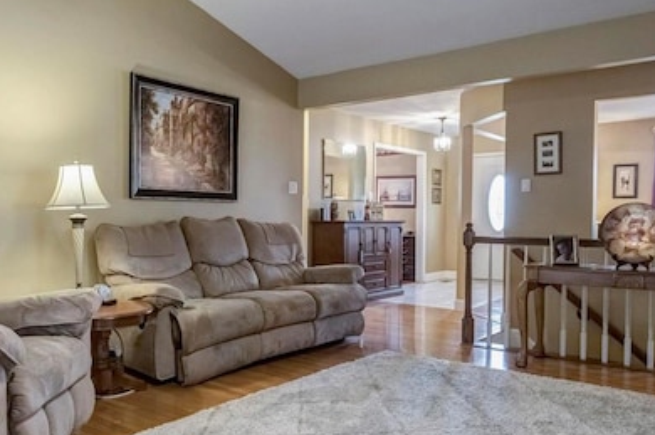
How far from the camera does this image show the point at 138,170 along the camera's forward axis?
420 cm

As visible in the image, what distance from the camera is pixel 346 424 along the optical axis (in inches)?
109

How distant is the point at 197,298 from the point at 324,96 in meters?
2.56

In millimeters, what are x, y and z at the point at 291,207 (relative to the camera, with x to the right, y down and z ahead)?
(-376, -99, 5810)

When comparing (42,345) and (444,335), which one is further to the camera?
(444,335)

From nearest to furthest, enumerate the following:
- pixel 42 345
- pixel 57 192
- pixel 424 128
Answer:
pixel 42 345
pixel 57 192
pixel 424 128

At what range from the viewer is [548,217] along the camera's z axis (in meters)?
5.28

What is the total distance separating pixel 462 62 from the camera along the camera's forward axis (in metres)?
4.89

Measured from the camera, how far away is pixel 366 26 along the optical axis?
4757mm

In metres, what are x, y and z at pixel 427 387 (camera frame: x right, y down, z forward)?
(0.56, 0.98, 3.42)

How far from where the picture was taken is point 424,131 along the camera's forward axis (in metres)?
9.41

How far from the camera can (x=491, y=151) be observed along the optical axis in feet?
28.7

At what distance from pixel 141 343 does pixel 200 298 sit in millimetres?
720

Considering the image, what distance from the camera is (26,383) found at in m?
1.94

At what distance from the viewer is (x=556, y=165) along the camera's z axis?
5.21 m

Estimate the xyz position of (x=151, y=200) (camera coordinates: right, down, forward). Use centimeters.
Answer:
(-136, -13, 434)

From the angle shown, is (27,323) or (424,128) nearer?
(27,323)

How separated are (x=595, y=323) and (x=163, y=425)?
368 centimetres

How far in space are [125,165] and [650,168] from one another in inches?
280

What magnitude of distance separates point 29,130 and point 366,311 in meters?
3.97

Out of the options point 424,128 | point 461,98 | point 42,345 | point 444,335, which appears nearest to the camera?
point 42,345

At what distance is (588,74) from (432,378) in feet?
9.79
